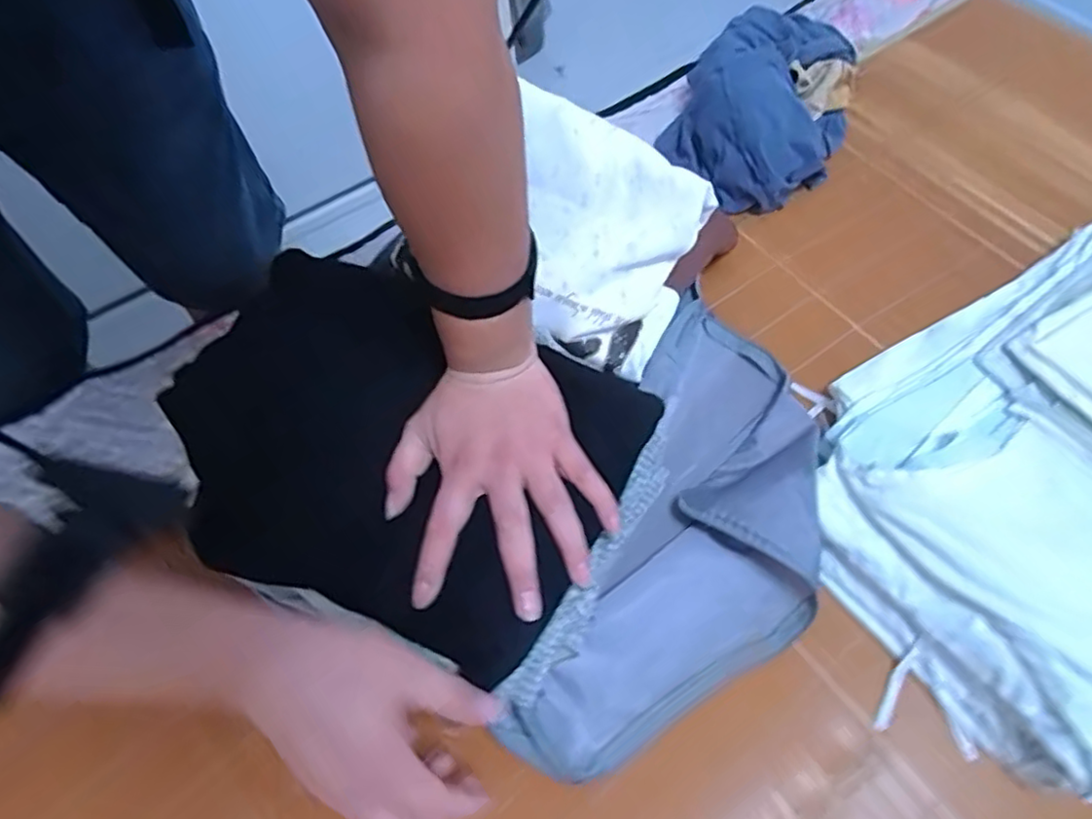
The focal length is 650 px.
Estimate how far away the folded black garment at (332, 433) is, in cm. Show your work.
Endpoints: (158, 394), (570, 587)
Real size ≈ 34.9 cm
Size in the image = √((570 - 158)² + (587 - 394)²) = 455 px
Depth = focal length · real size / size in the image = 650 · 34.9 / 455 = 49.9 cm
